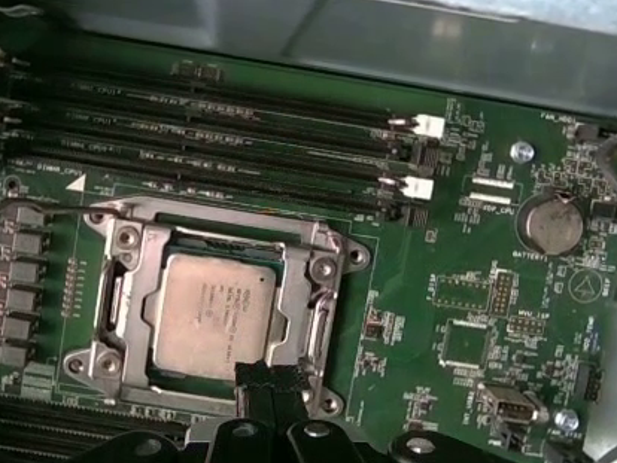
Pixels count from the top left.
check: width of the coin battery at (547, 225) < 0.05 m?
yes
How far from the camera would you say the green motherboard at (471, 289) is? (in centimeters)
It's 21.3 cm away.
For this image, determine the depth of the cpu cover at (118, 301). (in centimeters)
That's 20.8 cm.
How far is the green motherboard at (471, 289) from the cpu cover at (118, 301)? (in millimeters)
Estimated: 127 mm.
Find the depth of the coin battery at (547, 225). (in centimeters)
20.5 cm or so.
